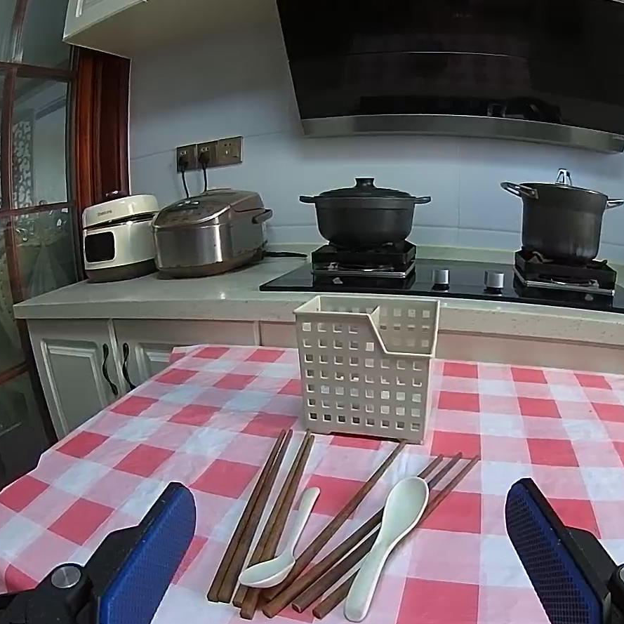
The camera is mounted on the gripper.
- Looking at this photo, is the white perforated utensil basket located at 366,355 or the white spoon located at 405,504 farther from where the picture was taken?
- the white perforated utensil basket
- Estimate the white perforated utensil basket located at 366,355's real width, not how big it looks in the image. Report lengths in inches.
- 5.6 inches
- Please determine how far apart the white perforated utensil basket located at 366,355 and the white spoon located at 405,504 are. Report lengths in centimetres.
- 16.3 centimetres
